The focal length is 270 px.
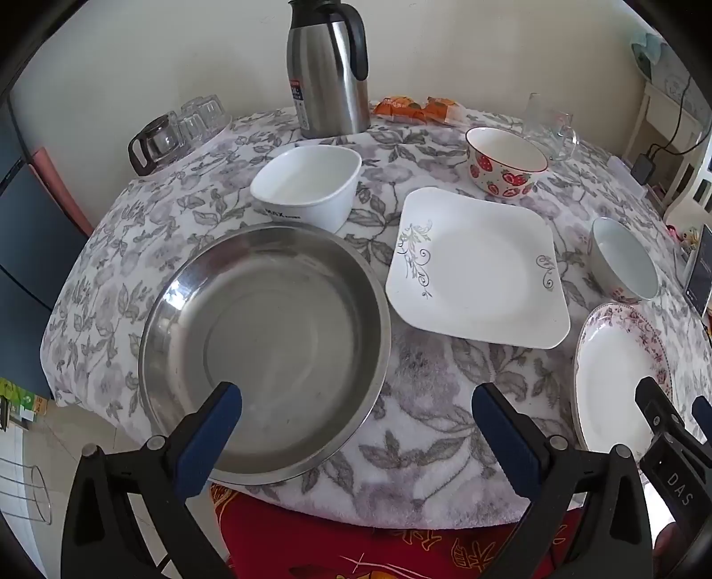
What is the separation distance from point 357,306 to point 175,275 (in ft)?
0.628

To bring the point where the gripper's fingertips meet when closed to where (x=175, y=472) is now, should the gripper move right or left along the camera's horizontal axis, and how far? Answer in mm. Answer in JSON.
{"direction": "left", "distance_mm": 49}

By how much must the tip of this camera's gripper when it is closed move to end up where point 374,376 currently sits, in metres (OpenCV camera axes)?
(0.013, 0.012, 0.047)

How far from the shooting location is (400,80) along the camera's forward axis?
1.467ft

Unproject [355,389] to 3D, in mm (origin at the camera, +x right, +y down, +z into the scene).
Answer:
(0, 62, 198)

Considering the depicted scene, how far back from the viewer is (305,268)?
26.5 centimetres

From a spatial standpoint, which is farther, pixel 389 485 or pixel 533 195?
pixel 533 195

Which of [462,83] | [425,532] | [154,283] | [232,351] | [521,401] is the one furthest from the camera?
[462,83]

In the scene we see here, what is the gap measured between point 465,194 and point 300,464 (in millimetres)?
332

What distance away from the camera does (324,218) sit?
25.2cm

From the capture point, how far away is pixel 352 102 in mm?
344

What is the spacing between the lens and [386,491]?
0.535ft

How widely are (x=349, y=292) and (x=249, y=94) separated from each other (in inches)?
24.61

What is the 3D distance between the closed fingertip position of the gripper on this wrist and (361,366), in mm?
75

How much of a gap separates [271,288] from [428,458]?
0.670 feet

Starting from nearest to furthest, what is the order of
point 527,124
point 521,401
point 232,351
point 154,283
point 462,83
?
point 521,401
point 232,351
point 154,283
point 527,124
point 462,83

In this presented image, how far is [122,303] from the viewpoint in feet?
0.897

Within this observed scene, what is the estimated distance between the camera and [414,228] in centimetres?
25.5

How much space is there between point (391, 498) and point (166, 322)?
0.259 m

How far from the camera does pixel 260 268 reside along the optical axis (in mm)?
271

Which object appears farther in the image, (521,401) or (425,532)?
(521,401)

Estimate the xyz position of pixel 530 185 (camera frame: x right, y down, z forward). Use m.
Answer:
(0.214, -0.148, 0.259)

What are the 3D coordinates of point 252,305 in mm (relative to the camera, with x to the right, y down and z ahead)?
(-98, -1, 250)

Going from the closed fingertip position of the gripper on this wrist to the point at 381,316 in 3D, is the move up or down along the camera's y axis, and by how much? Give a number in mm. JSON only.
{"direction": "up", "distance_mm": 27}

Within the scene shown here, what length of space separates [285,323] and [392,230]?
0.145 meters

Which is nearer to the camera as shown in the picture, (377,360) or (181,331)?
(377,360)

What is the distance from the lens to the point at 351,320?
0.766ft
